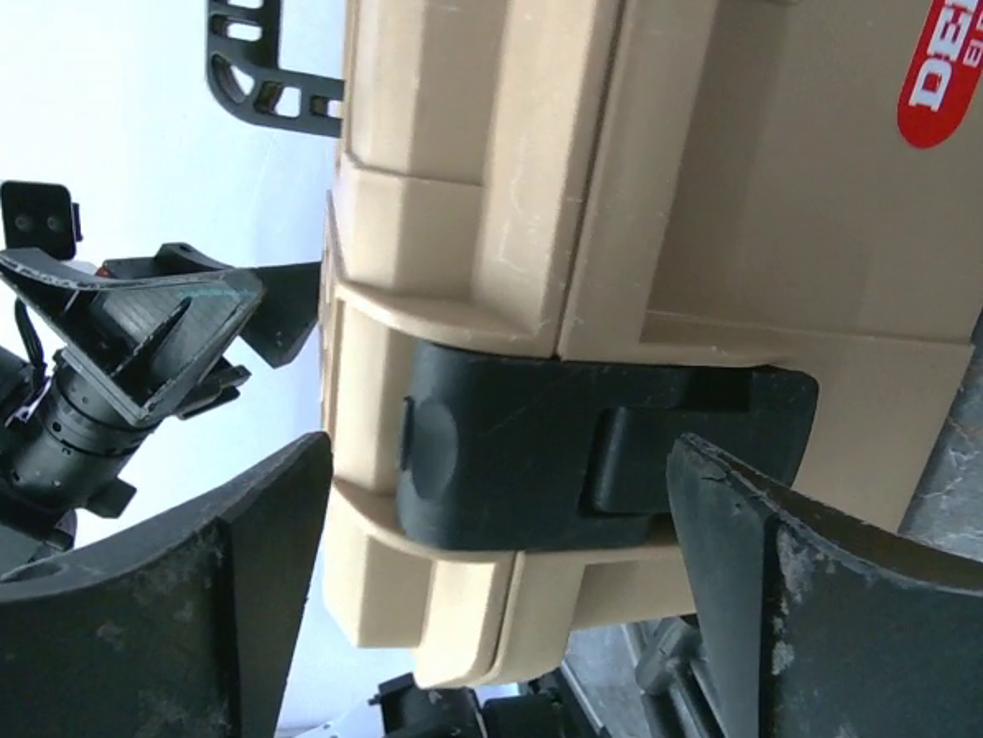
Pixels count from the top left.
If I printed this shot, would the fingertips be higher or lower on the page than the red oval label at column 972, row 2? Lower
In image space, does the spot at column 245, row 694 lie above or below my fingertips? Below
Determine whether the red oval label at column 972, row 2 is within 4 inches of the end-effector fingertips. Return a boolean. False
